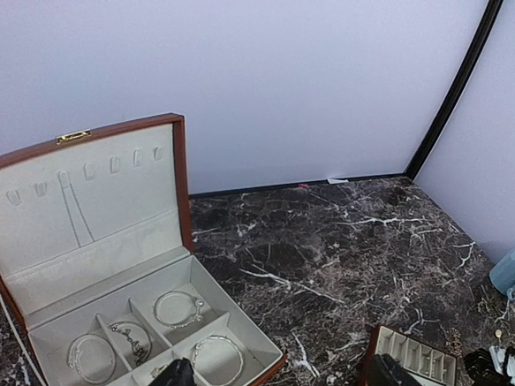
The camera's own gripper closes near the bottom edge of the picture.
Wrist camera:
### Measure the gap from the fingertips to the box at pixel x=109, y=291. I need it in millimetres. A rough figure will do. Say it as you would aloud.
Two hundred seventy-seven millimetres.

